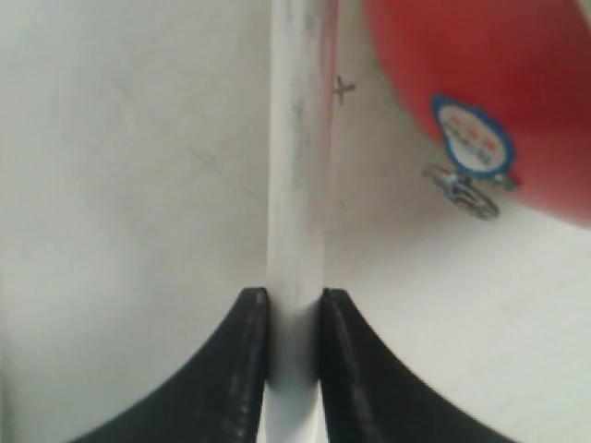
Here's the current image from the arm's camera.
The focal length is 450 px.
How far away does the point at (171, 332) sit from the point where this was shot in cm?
15.5 cm from the camera.
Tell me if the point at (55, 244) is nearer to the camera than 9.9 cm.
No
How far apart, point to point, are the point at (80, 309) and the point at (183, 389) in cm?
9.7 cm
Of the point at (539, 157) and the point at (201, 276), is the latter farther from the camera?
Yes
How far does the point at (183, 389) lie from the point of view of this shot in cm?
7.2 cm, roughly.
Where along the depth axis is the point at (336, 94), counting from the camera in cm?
14.7 cm.
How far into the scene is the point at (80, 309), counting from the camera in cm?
The point at (80, 309) sits about 15.2 cm away.
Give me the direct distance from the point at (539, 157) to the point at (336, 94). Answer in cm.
roughly 7.9 cm
